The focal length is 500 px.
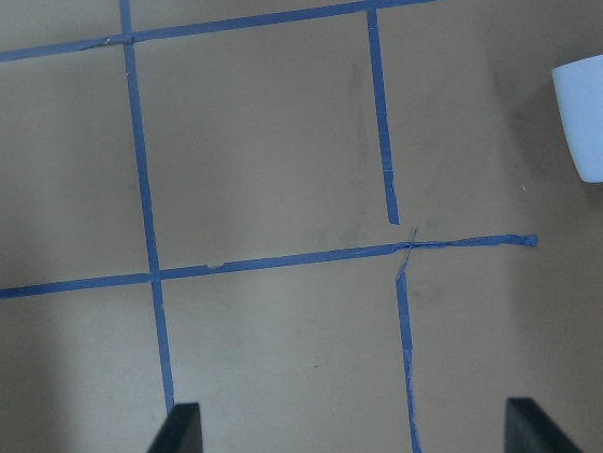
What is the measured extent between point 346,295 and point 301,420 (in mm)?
135

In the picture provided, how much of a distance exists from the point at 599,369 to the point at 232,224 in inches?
15.33

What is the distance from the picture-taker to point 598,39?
474 mm

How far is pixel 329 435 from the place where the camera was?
0.50m

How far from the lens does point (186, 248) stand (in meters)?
0.50

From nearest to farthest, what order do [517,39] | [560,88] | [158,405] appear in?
[560,88] → [517,39] → [158,405]

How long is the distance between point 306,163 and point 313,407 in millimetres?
245

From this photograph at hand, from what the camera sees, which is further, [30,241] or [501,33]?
[30,241]

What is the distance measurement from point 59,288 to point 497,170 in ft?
1.49

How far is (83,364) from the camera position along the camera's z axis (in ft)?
1.69

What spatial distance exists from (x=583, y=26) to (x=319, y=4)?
0.25 m

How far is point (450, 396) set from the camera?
492mm

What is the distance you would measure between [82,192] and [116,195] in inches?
1.40

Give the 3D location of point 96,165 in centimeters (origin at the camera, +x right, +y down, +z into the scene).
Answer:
(-20.6, -6.2, 50.6)

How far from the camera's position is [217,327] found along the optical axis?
0.51m

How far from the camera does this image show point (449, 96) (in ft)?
1.58

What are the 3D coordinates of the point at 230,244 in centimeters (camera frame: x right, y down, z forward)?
(-7.1, 1.8, 50.1)

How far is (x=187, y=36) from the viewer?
19.53 inches

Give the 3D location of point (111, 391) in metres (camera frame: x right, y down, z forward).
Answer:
(-0.195, 0.169, 0.514)

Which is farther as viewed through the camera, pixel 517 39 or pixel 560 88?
pixel 517 39

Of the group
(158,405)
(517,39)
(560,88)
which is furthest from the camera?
(158,405)

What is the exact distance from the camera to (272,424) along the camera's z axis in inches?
19.87
